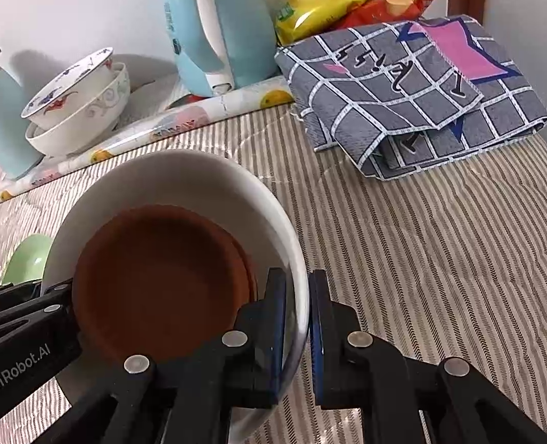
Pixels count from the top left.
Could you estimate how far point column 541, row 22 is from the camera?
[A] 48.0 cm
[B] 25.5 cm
B
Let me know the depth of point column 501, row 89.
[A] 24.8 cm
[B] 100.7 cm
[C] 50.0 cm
A
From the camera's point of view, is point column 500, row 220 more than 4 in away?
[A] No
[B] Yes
B
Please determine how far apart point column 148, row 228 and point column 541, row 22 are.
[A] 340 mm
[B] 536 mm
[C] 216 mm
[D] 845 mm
B
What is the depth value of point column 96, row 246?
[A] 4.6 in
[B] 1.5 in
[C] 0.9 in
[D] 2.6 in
A
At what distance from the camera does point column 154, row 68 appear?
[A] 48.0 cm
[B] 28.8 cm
A
